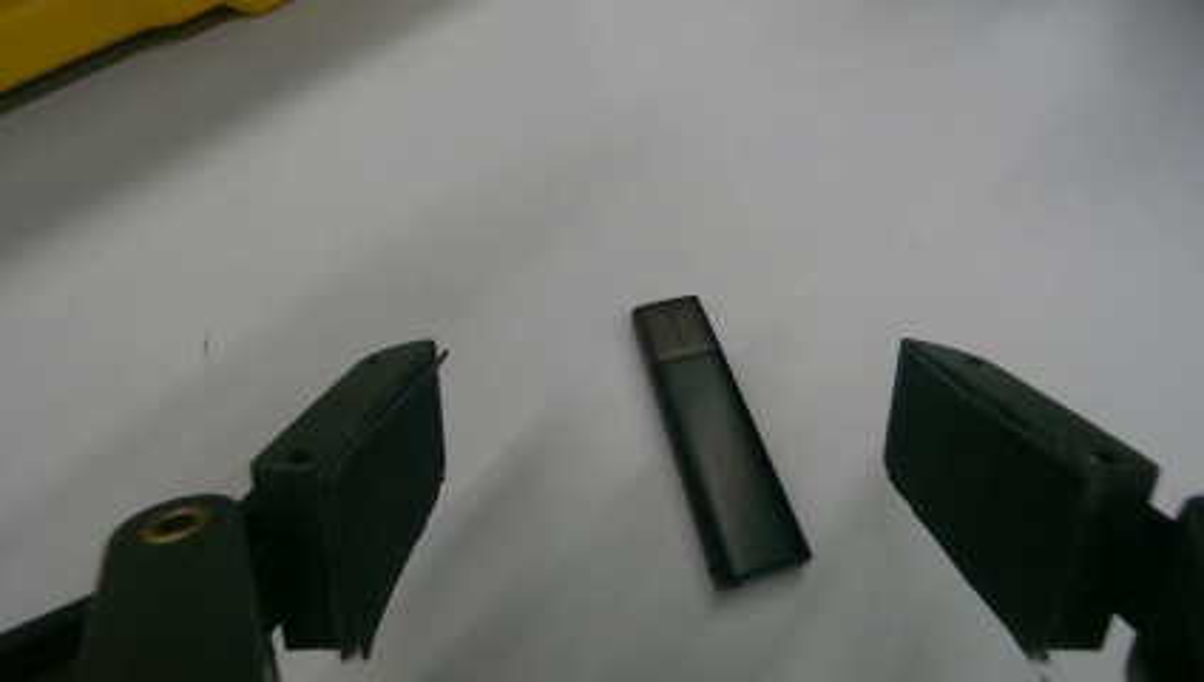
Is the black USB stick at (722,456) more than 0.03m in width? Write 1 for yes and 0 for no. 0
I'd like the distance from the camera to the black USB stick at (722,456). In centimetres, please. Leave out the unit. 12.0
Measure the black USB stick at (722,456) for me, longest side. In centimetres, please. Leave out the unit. 6.0
